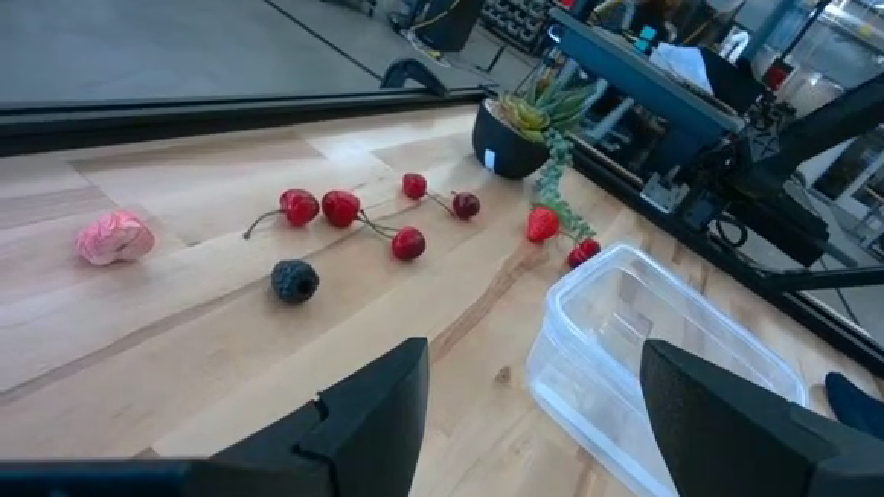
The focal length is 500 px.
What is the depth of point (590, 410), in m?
0.296
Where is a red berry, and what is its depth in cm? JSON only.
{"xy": [340, 202], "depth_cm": 34.5}
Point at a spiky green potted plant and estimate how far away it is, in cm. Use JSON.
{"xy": [520, 115], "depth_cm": 54.9}
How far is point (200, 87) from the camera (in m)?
1.794
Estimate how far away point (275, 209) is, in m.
0.336
